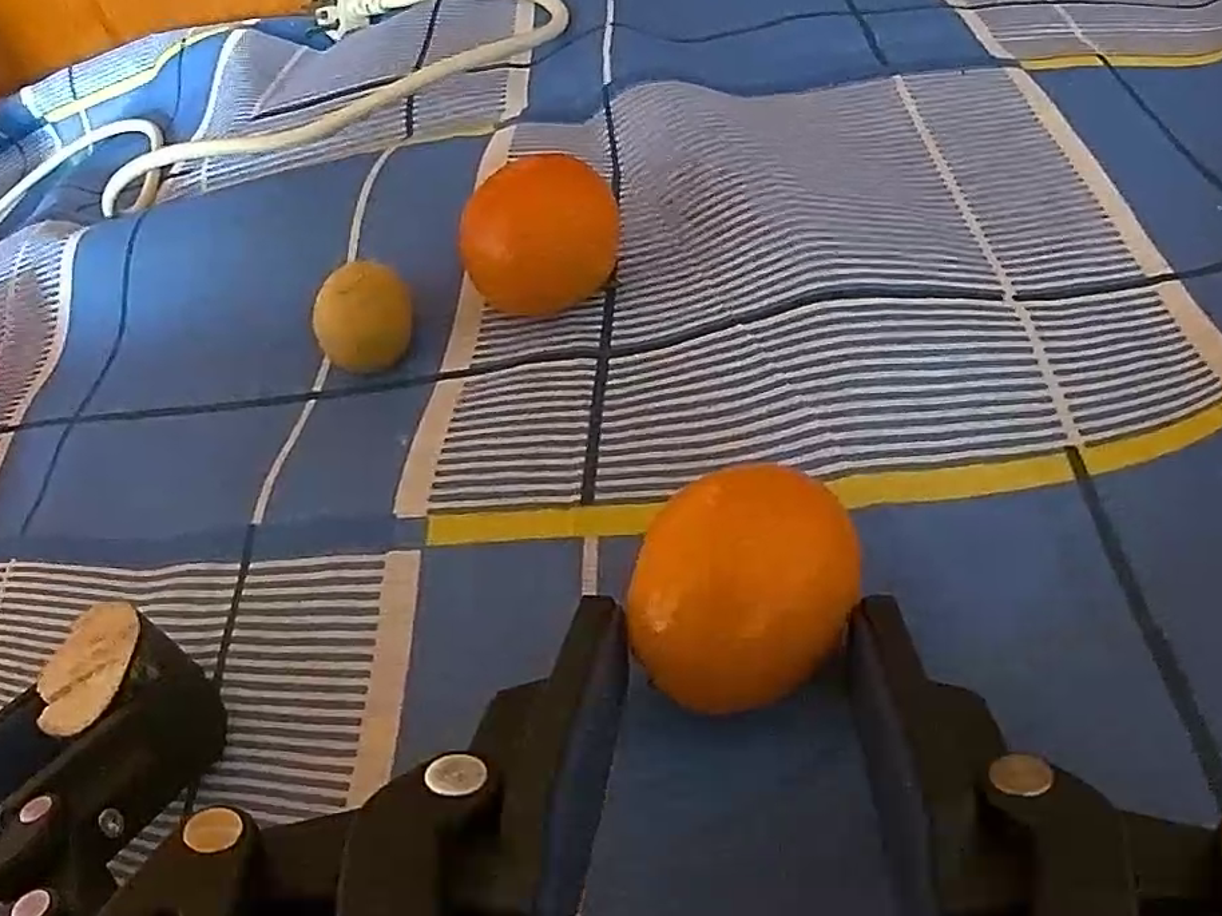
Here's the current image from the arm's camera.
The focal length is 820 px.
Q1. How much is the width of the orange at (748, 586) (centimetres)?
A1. About 3 centimetres.

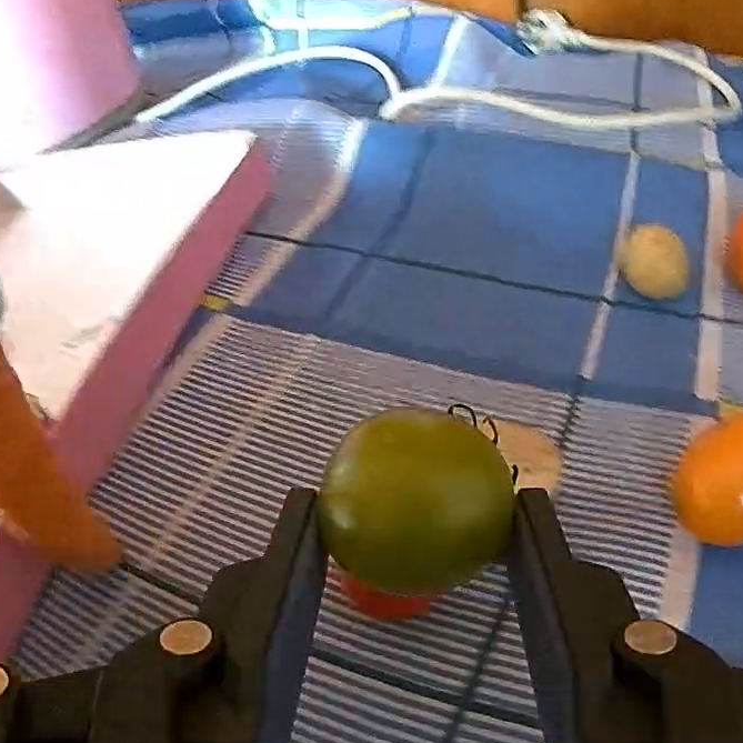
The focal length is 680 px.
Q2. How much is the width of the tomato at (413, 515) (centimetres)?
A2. About 3 centimetres.

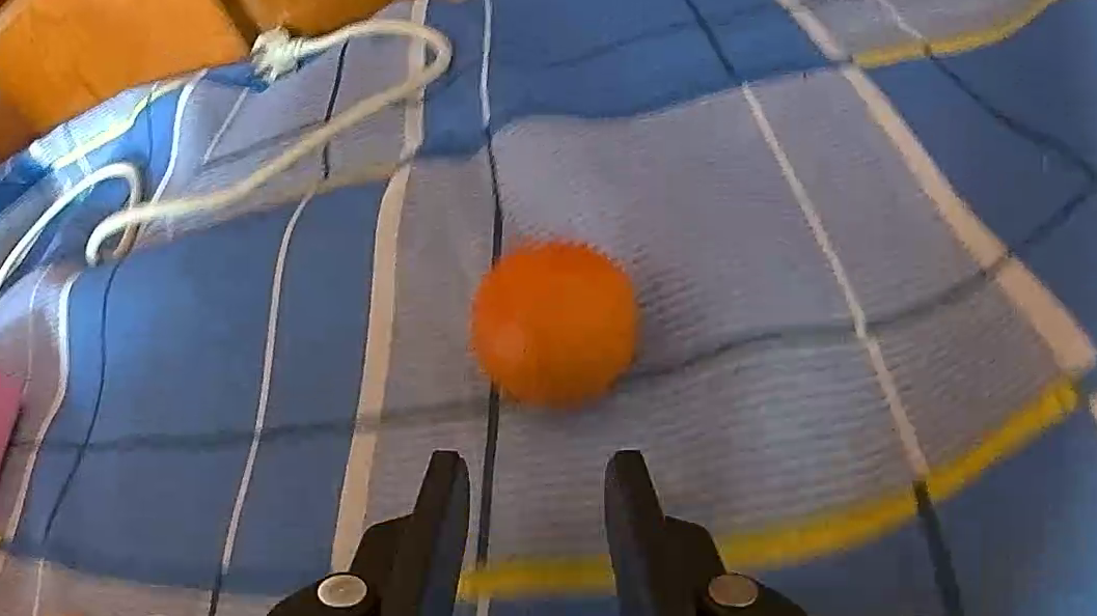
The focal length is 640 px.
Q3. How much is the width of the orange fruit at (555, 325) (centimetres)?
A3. About 4 centimetres.

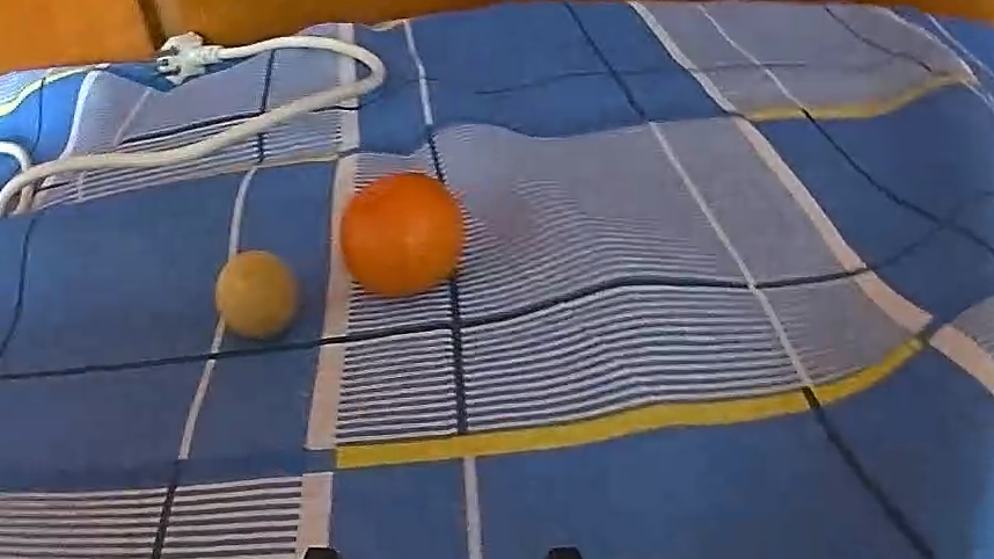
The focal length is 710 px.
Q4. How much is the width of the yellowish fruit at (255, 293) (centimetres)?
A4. About 3 centimetres.

